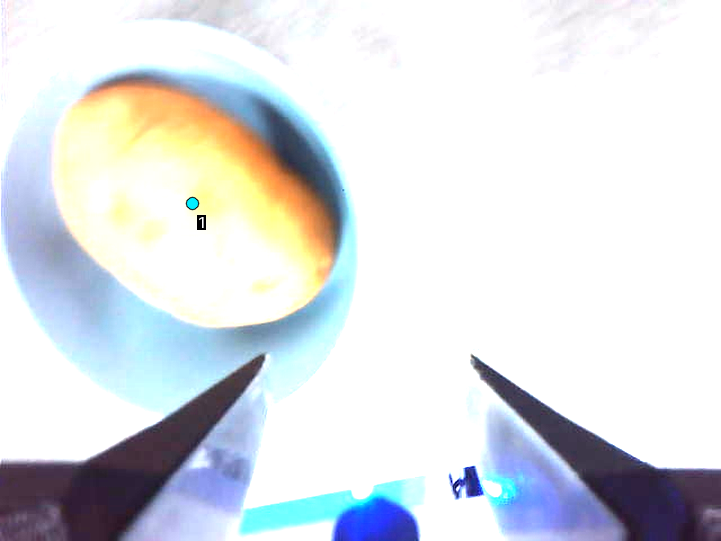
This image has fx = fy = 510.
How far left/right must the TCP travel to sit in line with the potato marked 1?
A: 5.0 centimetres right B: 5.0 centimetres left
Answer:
B
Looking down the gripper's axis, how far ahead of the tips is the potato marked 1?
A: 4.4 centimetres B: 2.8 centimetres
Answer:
B
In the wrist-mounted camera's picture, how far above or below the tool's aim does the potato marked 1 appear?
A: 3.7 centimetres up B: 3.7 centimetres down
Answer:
A
